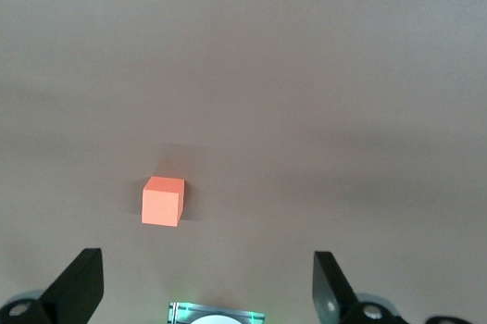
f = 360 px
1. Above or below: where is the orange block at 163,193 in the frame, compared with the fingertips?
The orange block at 163,193 appears above the fingertips in the frame.
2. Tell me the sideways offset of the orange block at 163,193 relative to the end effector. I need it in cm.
That's 10.3 cm left.
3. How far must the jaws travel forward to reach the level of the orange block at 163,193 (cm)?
That'd be 42.0 cm.
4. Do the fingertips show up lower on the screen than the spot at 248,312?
No.
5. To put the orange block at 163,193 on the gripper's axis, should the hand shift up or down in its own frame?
Move the gripper down.
